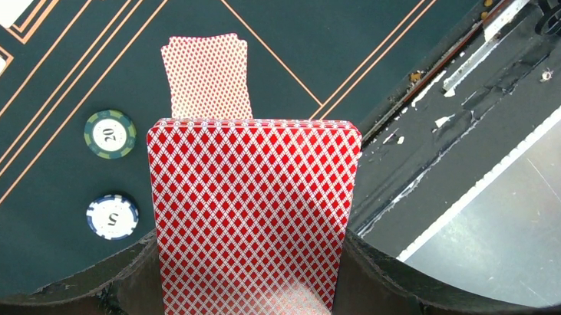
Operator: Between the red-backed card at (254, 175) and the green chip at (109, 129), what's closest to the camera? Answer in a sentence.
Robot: Between the green chip at (109, 129) and the red-backed card at (254, 175), the nearer to the camera turns out to be the red-backed card.
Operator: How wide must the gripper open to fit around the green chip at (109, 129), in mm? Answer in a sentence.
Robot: To grasp the green chip at (109, 129), the gripper must open about 40 mm.
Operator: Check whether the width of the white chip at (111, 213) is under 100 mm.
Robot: Yes.
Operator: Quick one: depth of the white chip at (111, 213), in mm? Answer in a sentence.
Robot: The white chip at (111, 213) has a depth from the camera of 286 mm.
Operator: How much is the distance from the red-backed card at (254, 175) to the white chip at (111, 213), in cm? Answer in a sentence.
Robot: Measured in 3D, the distance from the red-backed card at (254, 175) to the white chip at (111, 213) is 22.6 cm.
